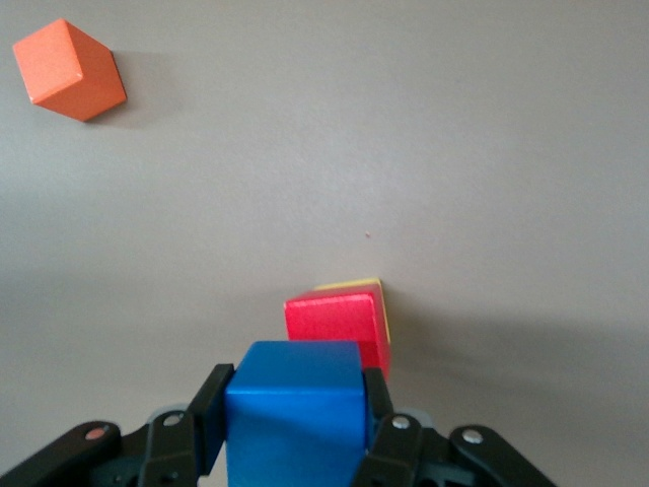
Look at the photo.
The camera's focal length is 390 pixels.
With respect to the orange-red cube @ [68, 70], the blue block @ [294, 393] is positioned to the right in the frame.
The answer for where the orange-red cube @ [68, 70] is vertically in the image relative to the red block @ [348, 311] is up.
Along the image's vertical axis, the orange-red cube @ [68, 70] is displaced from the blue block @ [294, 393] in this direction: up.
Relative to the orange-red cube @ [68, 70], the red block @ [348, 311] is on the right in the image.
